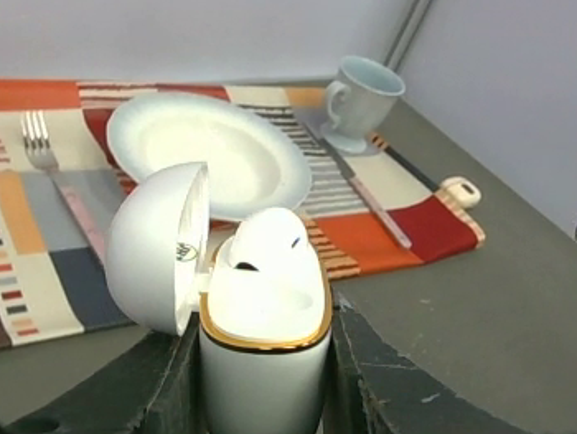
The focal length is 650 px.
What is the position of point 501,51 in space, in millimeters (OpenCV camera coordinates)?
(310, -240, 950)

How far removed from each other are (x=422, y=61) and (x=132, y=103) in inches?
22.32

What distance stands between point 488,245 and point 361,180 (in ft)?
0.55

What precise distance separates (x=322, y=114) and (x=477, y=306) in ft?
1.07

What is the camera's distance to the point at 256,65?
902mm

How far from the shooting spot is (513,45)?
936mm

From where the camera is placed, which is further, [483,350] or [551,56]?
[551,56]

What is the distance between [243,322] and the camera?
0.10m

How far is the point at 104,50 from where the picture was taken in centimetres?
73.1

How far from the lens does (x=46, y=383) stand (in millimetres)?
425

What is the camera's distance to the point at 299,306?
4.29 inches

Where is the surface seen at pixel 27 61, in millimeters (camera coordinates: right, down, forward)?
(-280, -166, 676)

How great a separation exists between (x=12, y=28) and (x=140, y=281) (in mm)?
632

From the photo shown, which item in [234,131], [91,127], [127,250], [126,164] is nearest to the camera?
[127,250]

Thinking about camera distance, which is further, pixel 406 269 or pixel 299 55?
pixel 299 55

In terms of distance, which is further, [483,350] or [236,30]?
[236,30]

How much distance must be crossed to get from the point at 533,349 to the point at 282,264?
1.954ft

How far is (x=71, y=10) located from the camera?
2.205 ft

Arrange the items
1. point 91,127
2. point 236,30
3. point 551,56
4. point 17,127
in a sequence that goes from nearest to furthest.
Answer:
point 17,127 < point 91,127 < point 236,30 < point 551,56

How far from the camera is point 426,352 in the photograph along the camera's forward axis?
58.6cm

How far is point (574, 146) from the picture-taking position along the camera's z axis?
897mm

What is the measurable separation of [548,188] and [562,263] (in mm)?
170

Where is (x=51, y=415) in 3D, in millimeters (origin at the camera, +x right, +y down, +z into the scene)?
(-29, 24, 78)
